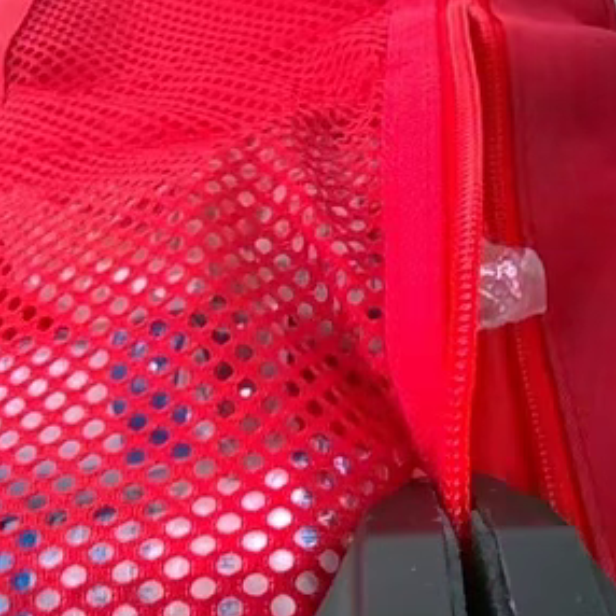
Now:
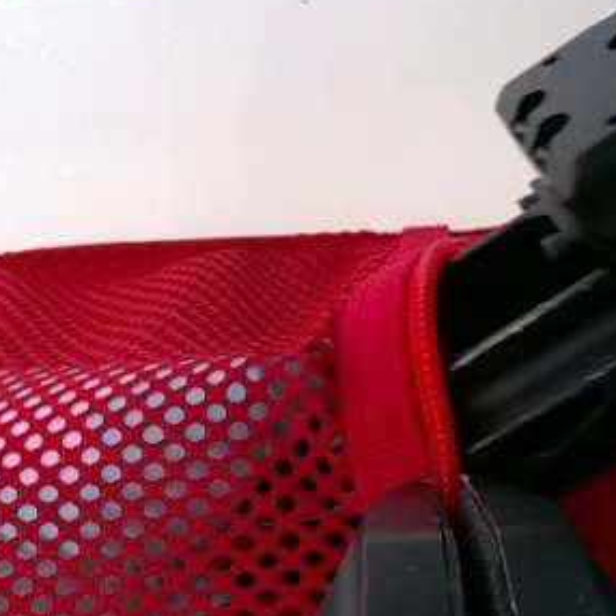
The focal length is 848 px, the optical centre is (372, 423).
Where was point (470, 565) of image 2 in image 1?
on the gripper
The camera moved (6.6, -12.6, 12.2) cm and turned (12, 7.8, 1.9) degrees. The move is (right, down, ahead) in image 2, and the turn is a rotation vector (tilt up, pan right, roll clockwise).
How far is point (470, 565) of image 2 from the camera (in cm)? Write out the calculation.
In image 1: it moves with the camera, so can't triangulate
Depth by eye ≈ 7.7 cm
